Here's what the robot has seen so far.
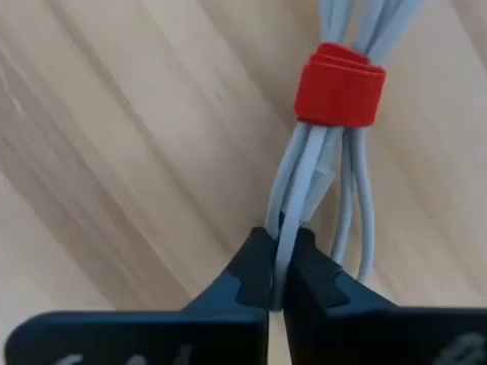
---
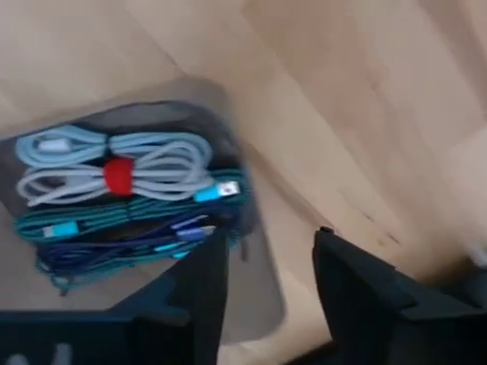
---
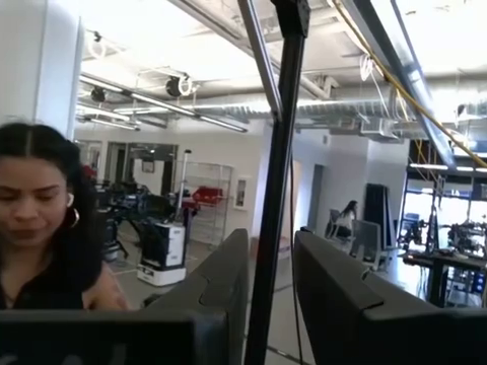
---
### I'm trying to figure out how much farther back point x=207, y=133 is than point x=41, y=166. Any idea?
Approximately 4.727 m

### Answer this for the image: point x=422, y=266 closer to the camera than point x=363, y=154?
Yes

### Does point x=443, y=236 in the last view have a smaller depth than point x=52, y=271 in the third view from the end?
No

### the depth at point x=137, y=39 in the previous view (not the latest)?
Approximately 0.186 m

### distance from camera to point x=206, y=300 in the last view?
Approximately 0.061 m

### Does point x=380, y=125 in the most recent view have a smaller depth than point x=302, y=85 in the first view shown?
No

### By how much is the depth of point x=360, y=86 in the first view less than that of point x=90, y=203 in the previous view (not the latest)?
0.144 m

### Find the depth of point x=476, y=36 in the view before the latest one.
Approximately 0.189 m

